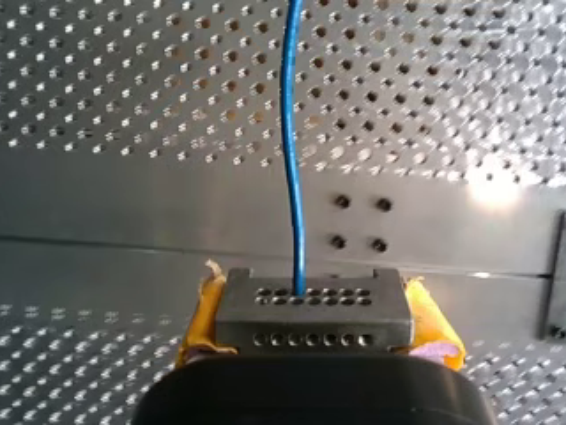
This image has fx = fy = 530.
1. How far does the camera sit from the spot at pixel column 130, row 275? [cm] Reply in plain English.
Seen from the camera, the spot at pixel column 130, row 275 lies at a depth of 40.2 cm.
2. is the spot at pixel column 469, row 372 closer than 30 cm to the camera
No.
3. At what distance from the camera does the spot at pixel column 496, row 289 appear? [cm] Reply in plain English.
The distance from the camera to the spot at pixel column 496, row 289 is 39.2 cm.
